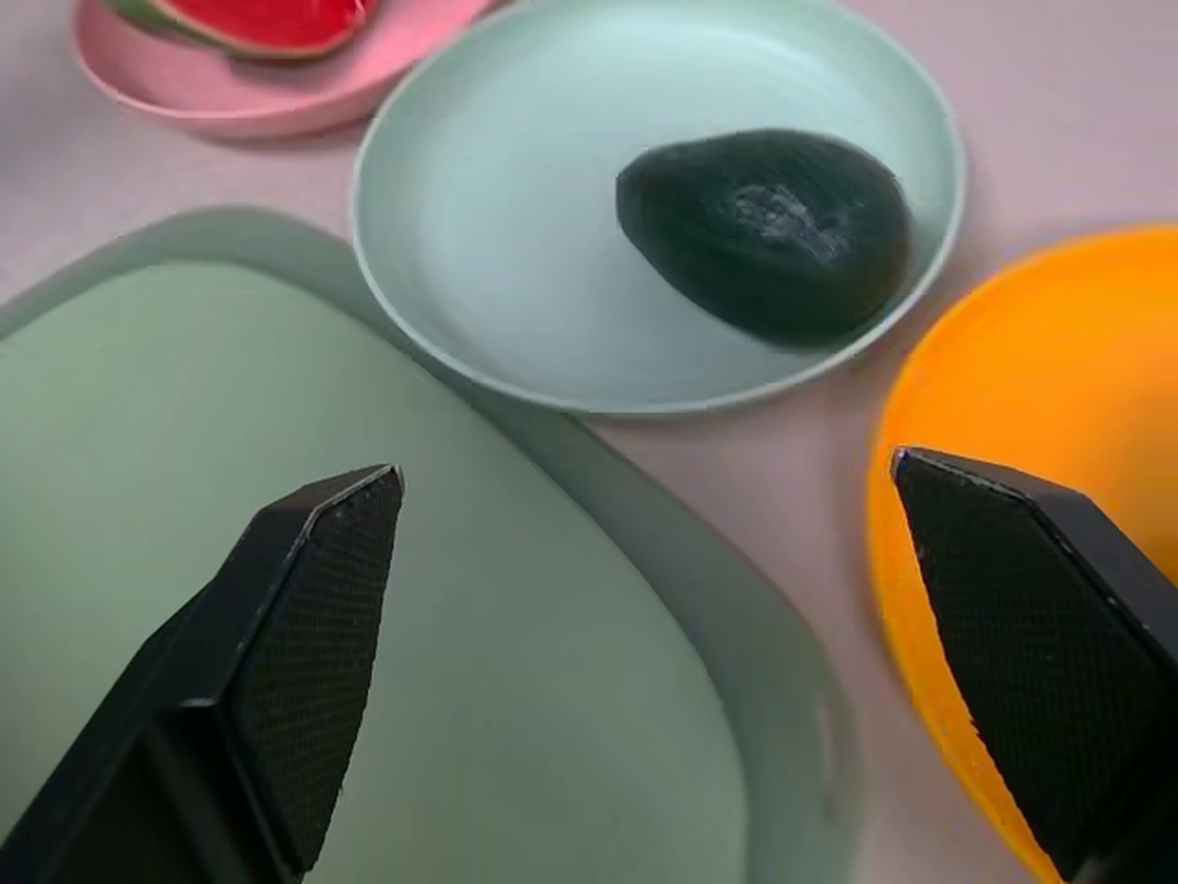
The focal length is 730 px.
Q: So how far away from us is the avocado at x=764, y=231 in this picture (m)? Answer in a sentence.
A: Looking through the camera, the avocado at x=764, y=231 is about 0.194 m away.
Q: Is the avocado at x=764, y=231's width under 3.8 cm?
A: no
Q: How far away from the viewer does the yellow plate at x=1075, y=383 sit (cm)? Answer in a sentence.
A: The range from the camera to the yellow plate at x=1075, y=383 is 20.2 cm.
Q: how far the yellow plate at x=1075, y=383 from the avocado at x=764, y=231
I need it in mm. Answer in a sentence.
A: The distance from the yellow plate at x=1075, y=383 to the avocado at x=764, y=231 is 99 mm.
